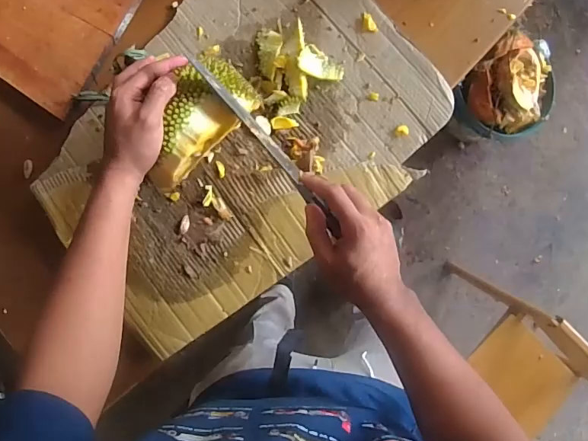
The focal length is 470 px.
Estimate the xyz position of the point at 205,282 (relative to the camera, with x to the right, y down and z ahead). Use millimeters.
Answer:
(-127, 91, 669)

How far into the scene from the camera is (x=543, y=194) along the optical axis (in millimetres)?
1524

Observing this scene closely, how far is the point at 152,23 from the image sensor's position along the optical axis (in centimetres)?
64.7

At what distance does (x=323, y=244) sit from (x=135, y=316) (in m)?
0.321

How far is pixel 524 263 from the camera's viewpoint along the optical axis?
1525mm

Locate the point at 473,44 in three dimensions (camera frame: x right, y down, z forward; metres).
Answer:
(0.292, -0.275, 0.677)

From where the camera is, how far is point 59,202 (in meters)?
0.624

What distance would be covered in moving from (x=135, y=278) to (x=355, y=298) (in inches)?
13.18

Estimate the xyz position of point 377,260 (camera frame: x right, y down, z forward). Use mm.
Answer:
(84, 41, 465)

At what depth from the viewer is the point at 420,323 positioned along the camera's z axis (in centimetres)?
46.1

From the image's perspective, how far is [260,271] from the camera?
2.201ft

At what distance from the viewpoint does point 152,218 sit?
0.665 metres

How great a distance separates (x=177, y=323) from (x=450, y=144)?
44.90 inches

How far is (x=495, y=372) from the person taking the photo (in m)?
1.077

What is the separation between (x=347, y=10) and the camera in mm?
664

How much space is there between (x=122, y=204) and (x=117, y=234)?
31 millimetres
